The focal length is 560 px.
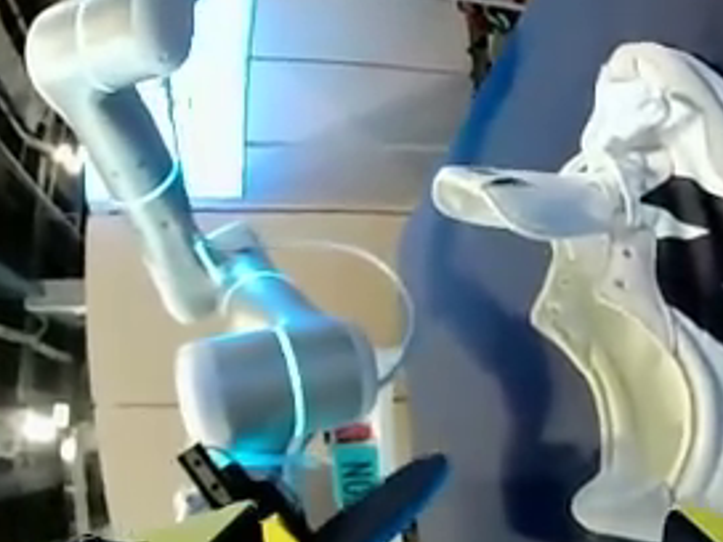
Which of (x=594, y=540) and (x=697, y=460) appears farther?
(x=594, y=540)

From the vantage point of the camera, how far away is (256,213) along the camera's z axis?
2378 millimetres

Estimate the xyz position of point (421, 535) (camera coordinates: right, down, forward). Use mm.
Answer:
(103, 519, 1016)

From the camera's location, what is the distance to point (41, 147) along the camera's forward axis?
5.50 meters

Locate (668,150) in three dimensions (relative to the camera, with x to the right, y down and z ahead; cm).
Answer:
(15.3, -6.4, 25.1)

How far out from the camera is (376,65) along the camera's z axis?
262.6 centimetres

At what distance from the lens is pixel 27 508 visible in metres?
5.14

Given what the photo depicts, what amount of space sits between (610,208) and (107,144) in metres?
0.55

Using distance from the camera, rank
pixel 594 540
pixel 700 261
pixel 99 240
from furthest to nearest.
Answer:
pixel 99 240
pixel 594 540
pixel 700 261

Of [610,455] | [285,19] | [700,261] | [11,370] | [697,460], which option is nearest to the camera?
[697,460]

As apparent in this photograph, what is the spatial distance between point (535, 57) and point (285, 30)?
2.31 meters

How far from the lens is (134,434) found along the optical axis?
2.24 m

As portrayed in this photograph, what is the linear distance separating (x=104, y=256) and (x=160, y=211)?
1857 millimetres

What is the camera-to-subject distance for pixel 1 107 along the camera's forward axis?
4.78 meters

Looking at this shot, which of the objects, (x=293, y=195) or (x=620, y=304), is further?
(x=293, y=195)

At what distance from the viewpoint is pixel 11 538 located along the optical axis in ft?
15.58

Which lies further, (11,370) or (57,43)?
(11,370)

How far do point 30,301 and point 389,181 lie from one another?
476.9 centimetres

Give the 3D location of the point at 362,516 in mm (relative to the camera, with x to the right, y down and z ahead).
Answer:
(-2, 97, 209)

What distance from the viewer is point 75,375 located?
18.832 feet

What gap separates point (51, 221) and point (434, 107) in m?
5.00

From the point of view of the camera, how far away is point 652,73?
0.27 metres

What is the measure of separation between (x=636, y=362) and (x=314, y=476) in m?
1.76
